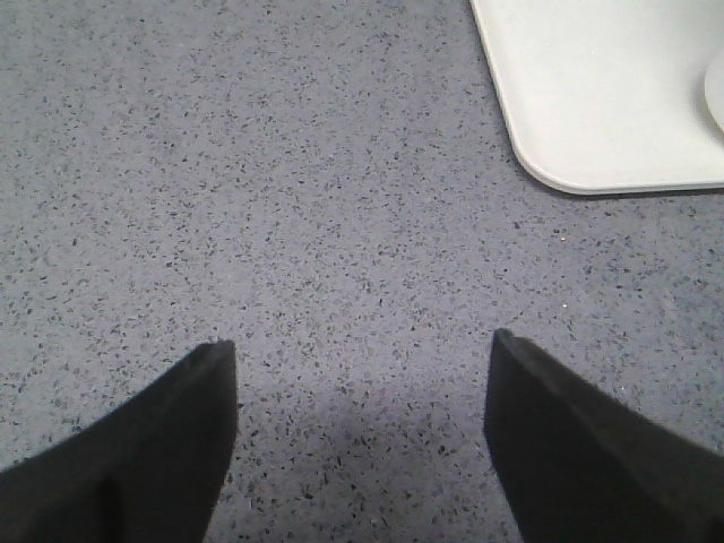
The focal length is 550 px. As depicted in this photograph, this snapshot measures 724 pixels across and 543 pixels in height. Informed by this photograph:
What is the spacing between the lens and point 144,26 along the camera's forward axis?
1.149 feet

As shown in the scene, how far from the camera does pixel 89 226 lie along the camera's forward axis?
0.897 ft

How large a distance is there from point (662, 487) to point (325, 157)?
25.4cm

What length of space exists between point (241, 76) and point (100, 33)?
9.6 cm

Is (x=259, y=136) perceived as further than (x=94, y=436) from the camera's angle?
Yes

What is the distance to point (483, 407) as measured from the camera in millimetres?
235

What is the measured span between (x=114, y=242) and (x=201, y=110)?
0.306 feet

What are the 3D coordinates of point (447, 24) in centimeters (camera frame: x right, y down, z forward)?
(5.5, -14.5, 36.4)

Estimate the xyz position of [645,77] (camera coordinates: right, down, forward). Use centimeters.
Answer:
(17.3, -10.4, 34.4)

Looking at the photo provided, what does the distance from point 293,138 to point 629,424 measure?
25.5 centimetres

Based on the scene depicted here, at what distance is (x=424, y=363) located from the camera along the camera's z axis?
24.4 cm

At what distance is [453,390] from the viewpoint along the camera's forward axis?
239mm

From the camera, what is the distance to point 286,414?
0.757ft

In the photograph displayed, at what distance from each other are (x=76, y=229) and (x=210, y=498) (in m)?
0.21

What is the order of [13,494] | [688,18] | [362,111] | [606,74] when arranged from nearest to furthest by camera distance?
[13,494], [362,111], [606,74], [688,18]

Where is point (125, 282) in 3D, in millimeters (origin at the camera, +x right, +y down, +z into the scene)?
(-110, 17, 259)

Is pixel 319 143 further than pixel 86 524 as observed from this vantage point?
Yes

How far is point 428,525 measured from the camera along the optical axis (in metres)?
0.21

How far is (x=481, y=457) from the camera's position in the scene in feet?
0.74

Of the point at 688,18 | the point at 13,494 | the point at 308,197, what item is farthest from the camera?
the point at 688,18

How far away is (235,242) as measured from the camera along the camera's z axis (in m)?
0.27

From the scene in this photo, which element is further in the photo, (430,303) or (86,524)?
(430,303)

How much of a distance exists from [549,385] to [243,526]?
0.530 feet
